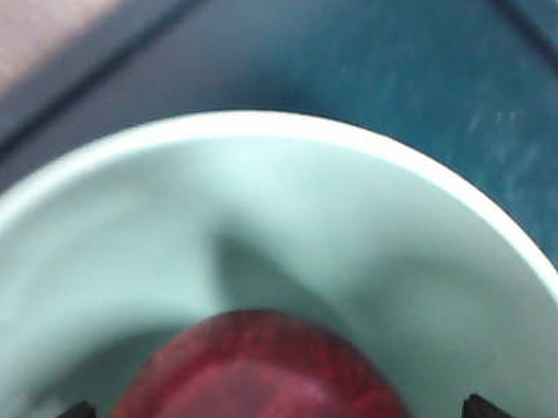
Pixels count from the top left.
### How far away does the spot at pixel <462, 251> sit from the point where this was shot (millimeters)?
121 mm.

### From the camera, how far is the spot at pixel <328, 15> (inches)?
7.2 in.

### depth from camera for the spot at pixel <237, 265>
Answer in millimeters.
153 mm.

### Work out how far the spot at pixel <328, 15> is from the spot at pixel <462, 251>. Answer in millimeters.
88 mm.

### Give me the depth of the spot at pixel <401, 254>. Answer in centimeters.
13.4 cm.

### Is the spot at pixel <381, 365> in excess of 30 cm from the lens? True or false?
False.

